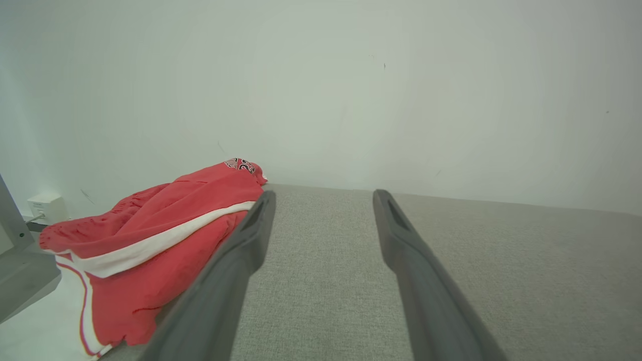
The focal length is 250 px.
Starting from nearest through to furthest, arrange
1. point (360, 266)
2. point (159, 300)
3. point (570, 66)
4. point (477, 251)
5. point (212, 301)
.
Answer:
point (212, 301), point (159, 300), point (360, 266), point (477, 251), point (570, 66)

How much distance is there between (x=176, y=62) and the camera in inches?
22.38

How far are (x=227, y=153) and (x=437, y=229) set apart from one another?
52.1 cm

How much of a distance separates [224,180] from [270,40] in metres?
0.37

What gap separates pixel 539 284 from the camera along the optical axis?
0.872 ft

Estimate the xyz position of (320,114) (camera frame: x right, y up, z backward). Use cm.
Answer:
(0.1, 14.4, -58.9)

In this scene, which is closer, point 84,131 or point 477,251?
point 477,251

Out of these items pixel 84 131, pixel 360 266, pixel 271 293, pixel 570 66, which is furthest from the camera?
pixel 84 131

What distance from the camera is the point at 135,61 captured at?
0.57m

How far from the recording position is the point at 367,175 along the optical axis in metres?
0.64

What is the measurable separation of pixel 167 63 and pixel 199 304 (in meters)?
0.68

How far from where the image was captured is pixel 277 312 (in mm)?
226

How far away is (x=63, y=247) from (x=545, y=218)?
2.182 ft

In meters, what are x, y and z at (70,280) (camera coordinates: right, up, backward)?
(-0.251, -0.107, -0.231)

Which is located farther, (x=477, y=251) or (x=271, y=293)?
(x=477, y=251)

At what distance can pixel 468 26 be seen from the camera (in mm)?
506

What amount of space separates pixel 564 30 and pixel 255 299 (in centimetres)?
77.9

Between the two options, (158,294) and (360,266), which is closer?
(158,294)

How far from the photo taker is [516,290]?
256 mm

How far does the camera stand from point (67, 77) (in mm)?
595

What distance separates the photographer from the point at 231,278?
0.225 feet

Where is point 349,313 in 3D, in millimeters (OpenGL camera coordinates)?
(27, -132, -227)

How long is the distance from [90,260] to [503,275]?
16.42 inches
